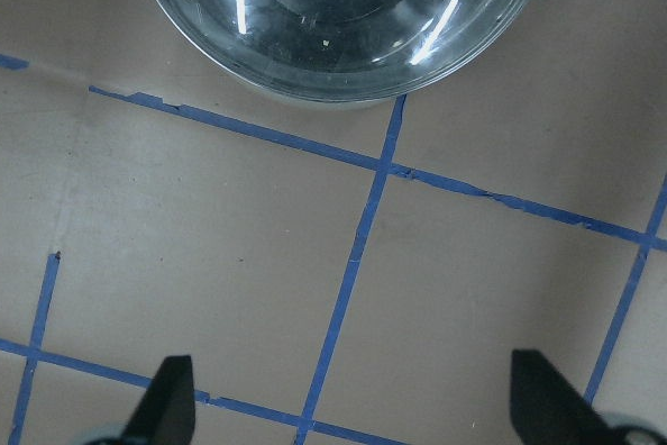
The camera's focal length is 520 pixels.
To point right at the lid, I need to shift 0.0 in left and 6.2 in up.
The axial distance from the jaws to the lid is 9.4 in.
